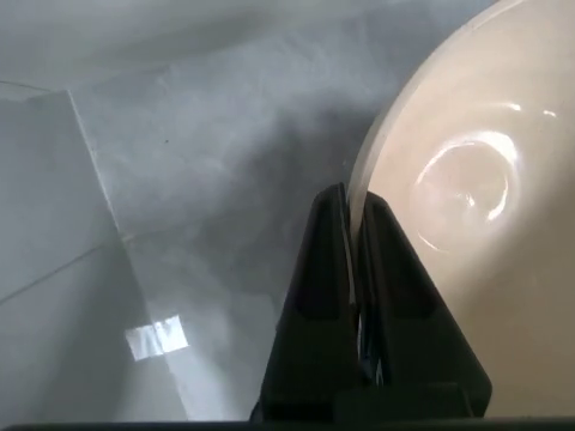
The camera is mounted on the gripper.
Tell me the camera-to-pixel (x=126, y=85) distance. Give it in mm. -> ~575 mm
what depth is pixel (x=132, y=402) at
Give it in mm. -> ~578 mm
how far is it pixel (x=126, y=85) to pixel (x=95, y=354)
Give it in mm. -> ~369 mm
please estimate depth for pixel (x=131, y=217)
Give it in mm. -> ~621 mm
